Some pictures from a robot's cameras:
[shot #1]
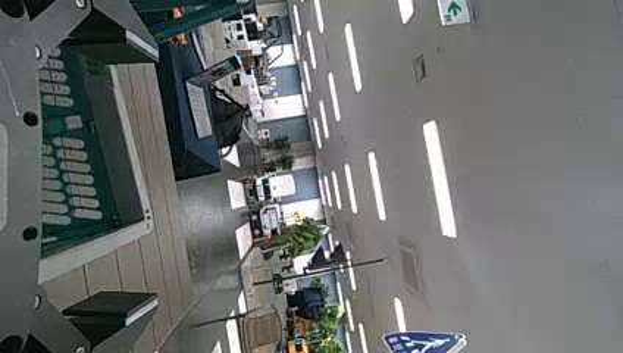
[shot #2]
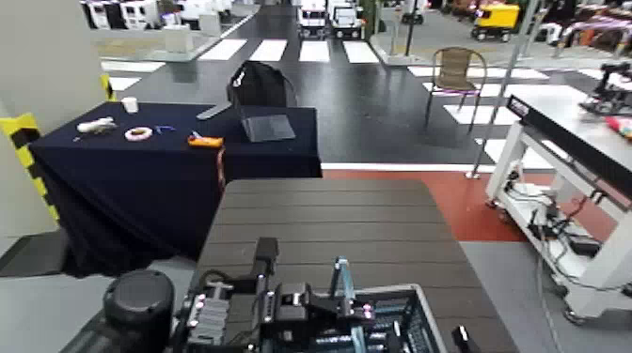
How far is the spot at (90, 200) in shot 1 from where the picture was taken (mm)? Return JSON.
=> {"estimate_mm": 335}
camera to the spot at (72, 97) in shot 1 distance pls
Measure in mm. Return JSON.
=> {"estimate_mm": 319}
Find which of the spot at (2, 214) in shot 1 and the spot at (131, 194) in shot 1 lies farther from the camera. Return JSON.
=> {"estimate": "spot at (131, 194) in shot 1"}
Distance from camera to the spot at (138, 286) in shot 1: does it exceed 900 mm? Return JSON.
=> {"estimate": false}
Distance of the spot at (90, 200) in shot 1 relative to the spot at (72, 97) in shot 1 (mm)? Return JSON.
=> {"estimate_mm": 107}
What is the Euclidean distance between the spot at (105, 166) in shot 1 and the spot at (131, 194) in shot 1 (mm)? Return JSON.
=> {"estimate_mm": 40}
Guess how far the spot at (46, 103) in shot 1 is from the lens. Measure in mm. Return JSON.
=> {"estimate_mm": 311}
